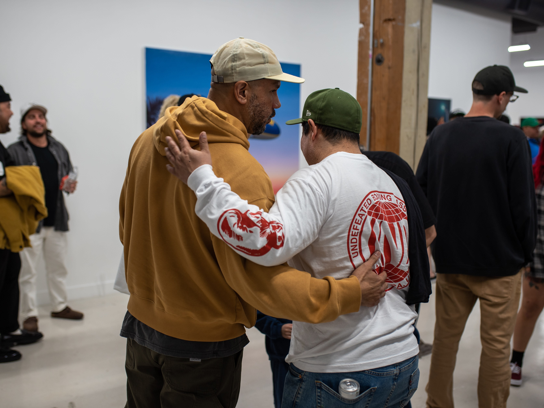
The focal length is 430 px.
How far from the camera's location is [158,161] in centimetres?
126

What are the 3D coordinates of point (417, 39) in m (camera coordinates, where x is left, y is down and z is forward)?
(-0.88, -0.99, 2.57)

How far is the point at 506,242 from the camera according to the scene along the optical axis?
7.12 ft

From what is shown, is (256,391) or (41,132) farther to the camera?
(41,132)

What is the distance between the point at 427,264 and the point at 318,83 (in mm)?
4599

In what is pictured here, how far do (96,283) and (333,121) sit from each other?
3986mm

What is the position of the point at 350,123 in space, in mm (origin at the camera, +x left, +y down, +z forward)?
(-244, -249, 1329)

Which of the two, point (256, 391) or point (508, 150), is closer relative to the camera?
point (508, 150)

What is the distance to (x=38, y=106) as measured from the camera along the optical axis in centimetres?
373

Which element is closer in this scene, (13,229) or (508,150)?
(508,150)

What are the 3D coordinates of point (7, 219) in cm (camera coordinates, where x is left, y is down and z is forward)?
(188, 11, 303)

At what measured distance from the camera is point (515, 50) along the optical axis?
10539mm

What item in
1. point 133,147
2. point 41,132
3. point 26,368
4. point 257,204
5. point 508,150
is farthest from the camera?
point 41,132

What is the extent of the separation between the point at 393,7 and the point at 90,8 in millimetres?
3133

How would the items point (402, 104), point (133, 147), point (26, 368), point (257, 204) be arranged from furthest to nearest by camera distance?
point (26, 368)
point (402, 104)
point (133, 147)
point (257, 204)

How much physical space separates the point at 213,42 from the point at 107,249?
2.58 metres

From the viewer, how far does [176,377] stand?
1293mm

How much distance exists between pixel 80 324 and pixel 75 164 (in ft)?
5.15

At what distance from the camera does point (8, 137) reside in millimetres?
3987

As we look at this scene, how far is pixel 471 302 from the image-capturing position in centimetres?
236

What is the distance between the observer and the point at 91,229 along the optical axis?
14.7ft

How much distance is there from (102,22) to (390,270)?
13.6 ft

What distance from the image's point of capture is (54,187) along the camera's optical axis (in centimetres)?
384
